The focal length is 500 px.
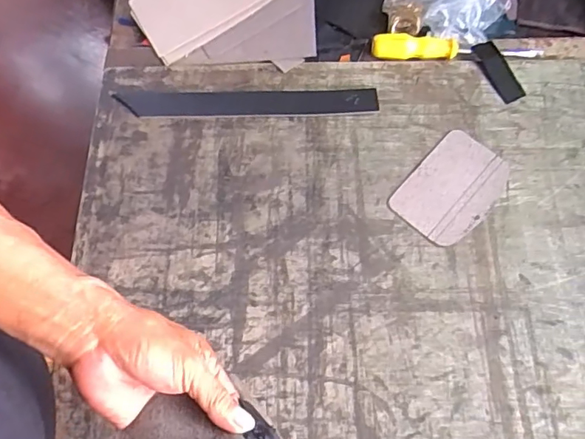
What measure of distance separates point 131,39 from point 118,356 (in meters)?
0.48

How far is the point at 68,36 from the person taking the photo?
1.78 metres

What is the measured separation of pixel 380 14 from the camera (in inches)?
25.45

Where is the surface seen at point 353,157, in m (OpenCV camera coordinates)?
(0.067, -0.069, 0.547)

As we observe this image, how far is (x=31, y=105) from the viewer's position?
1782 mm

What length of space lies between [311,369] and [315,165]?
8.45 inches

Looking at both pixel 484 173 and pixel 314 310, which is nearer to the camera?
pixel 314 310

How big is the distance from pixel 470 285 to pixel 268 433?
256 millimetres

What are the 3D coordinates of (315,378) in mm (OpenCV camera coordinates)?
(21, 148, 463)

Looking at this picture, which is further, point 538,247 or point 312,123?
point 312,123

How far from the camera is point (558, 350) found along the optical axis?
1.545 feet

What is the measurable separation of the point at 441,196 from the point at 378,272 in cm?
10.9

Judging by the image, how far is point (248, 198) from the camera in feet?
1.74

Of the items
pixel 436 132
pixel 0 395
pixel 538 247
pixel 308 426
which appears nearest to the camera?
pixel 0 395

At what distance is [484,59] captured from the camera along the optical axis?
59.9 cm

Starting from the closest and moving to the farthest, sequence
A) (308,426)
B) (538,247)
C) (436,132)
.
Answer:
(308,426)
(538,247)
(436,132)

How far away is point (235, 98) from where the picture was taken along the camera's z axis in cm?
57.9

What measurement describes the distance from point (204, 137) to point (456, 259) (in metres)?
0.30

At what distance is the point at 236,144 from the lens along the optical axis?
55.5 centimetres

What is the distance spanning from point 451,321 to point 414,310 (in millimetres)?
36

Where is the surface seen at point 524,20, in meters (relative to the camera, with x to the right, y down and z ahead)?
(0.302, -0.259, 0.647)

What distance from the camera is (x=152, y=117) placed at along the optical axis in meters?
0.57

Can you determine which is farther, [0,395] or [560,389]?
[560,389]
